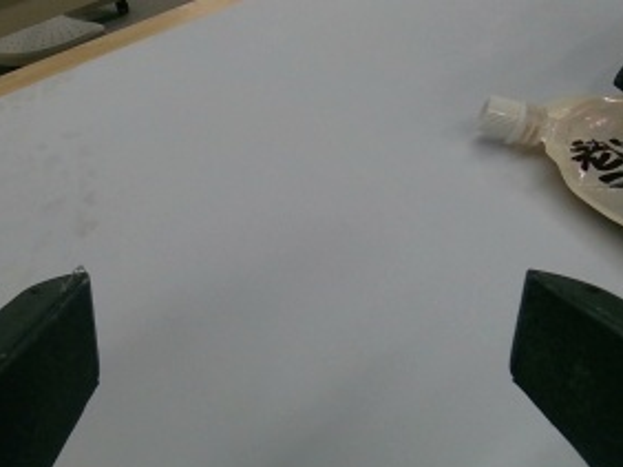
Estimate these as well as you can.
What is the depth value of the white cap? 22.4 centimetres
What width must the gripper clear to close on the white cap? 2.4 centimetres
